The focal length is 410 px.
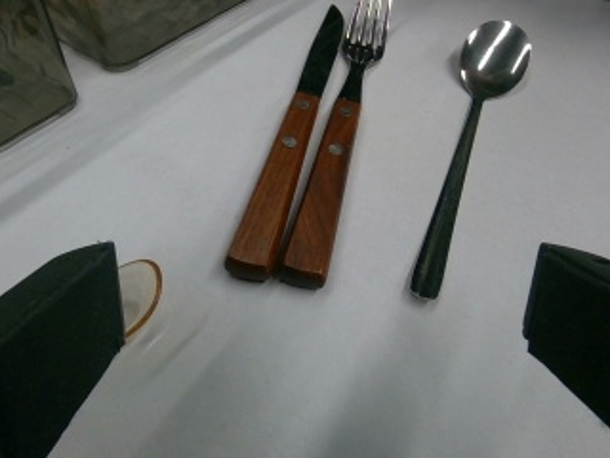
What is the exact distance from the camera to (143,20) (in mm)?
195

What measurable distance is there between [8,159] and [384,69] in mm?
185

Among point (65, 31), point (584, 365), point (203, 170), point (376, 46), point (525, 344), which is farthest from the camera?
point (376, 46)

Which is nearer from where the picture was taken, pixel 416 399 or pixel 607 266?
pixel 607 266

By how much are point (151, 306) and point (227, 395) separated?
0.03 meters

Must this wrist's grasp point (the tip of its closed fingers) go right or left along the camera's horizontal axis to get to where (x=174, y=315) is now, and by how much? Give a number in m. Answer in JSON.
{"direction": "left", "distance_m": 0.046}

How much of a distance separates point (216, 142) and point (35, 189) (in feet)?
0.24

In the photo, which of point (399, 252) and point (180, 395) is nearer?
point (180, 395)

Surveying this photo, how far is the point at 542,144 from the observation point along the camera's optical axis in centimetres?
20.2

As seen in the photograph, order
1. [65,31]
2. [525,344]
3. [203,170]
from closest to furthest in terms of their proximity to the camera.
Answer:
[525,344]
[203,170]
[65,31]

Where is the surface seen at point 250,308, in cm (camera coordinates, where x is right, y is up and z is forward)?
(-1.8, -2.6, 13.3)

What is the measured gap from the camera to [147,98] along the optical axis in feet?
0.63

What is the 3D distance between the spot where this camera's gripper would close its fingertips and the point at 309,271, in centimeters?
2.3

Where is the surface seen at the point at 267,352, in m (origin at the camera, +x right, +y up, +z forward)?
(-0.011, -0.037, 0.124)

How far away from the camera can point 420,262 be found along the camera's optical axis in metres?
0.15

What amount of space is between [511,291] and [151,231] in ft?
0.42

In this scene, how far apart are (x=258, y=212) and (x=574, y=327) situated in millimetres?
98

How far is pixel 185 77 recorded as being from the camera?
20.3cm

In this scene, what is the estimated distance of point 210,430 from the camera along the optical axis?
109mm

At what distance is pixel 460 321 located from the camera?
0.454 ft

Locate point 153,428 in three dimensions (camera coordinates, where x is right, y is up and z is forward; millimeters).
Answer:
(-40, -53, 108)

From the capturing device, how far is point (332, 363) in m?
0.12

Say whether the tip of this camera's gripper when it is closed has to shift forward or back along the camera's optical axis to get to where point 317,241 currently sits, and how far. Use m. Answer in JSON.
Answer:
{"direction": "forward", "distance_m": 0.029}

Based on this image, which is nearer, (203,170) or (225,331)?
(225,331)

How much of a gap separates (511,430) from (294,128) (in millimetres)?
130

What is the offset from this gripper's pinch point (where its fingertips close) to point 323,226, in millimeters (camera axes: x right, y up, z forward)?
(1, 7, 34)

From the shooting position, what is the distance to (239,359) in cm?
12.2
